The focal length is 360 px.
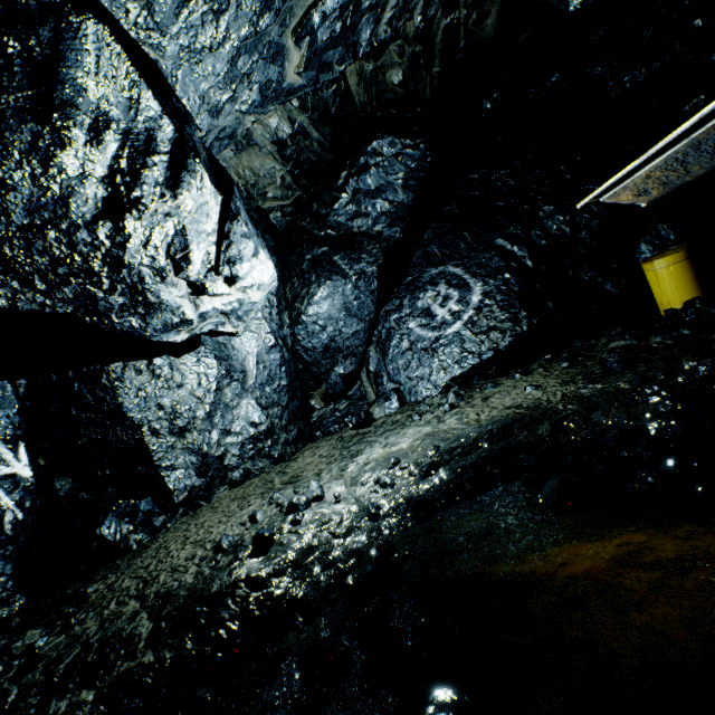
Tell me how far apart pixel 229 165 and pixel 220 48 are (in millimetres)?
2900

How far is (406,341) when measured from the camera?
8648 millimetres

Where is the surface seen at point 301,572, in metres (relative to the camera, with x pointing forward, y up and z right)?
(3.62, -2.18, -0.57)

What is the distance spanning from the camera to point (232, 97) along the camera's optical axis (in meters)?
4.55

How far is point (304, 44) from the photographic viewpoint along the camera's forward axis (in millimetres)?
4590

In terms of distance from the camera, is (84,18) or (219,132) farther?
(219,132)

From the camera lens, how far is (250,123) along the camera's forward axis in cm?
572

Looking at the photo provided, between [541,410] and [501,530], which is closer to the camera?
[501,530]

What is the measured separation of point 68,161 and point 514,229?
8025 mm

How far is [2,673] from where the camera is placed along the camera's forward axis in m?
3.23

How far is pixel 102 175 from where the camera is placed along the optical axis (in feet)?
8.52

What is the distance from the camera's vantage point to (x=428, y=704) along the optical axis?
6.70ft

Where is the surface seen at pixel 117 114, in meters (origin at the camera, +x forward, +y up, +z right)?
(2.49, 1.70, -1.67)

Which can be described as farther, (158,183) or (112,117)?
(158,183)

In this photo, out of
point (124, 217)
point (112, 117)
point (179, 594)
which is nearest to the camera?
point (112, 117)

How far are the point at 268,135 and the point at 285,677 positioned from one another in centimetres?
753

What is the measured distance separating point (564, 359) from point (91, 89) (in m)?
7.29

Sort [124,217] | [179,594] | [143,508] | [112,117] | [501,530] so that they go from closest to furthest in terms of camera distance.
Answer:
[112,117] < [124,217] < [501,530] < [179,594] < [143,508]

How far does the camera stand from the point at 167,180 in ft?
10.1

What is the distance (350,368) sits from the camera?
9.07m

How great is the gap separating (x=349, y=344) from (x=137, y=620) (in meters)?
6.38

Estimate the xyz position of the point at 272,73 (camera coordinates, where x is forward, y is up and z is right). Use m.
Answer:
(4.64, 3.69, -1.11)

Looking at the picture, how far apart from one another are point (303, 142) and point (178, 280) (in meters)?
4.92
